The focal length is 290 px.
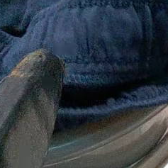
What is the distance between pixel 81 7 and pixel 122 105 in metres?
0.052

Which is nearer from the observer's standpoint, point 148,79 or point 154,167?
point 148,79

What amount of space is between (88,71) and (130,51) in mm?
22

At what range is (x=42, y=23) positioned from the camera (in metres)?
0.150

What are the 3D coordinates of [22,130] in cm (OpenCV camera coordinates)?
(-1.4, 1.1, 7.2)

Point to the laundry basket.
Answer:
(111, 162)

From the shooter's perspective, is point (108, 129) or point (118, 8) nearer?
point (118, 8)

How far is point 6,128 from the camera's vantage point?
0.066m

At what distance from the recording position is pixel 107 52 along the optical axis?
0.438 feet

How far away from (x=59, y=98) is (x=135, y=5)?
0.193ft

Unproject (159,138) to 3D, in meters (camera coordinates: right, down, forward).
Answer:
(0.080, 0.059, 0.301)

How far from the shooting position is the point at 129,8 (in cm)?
13.0

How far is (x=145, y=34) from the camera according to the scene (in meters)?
0.132

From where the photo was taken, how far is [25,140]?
75 mm

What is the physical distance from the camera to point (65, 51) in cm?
13.6

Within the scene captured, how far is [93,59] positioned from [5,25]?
7.7 centimetres

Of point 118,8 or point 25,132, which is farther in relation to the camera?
point 118,8

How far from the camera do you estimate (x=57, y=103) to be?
0.337ft
